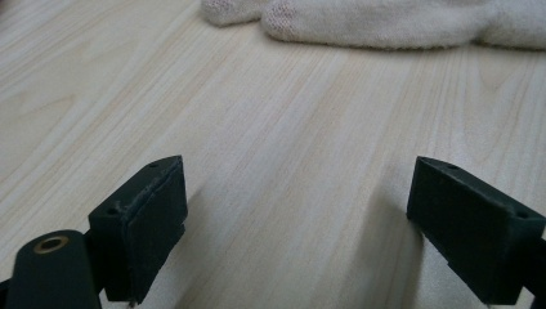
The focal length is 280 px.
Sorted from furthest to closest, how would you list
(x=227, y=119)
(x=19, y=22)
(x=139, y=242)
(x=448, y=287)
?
(x=19, y=22) → (x=227, y=119) → (x=448, y=287) → (x=139, y=242)

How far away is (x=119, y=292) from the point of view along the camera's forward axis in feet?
0.206

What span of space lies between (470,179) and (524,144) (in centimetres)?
7.3

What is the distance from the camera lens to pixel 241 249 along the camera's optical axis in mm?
97

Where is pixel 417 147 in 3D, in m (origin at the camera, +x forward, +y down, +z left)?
(0.116, -0.003, -0.060)

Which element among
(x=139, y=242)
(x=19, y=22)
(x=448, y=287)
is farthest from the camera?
(x=19, y=22)

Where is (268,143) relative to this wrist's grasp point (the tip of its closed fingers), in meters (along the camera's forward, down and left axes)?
(0.003, -0.012, 0.012)

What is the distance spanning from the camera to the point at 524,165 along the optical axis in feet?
0.368

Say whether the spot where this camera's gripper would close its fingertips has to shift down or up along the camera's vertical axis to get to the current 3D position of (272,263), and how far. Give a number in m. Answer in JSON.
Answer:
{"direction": "down", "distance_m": 0.030}

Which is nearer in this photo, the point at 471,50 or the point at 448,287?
the point at 448,287

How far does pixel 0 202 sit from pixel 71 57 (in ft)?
0.247

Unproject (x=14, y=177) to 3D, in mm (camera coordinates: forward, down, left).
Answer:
(109, 9, 102)

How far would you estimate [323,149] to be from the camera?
115mm

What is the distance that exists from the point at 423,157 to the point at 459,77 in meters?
0.078

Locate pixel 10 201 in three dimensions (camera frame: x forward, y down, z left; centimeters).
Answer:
(10.5, 1.8, 9.9)

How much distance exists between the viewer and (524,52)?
0.465 ft

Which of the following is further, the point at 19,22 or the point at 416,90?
the point at 19,22

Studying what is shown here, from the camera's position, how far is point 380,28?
0.137 metres

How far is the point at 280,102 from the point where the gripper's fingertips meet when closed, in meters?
0.034

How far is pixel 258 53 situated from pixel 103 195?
0.309 ft

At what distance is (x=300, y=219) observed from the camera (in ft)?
0.335

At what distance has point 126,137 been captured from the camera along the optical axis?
0.387ft

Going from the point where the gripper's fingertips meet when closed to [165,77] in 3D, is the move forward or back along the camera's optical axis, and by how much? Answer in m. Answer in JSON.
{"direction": "forward", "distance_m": 0.019}

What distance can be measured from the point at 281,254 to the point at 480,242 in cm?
5.7

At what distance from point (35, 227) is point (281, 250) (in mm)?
89

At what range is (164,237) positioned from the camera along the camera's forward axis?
75mm
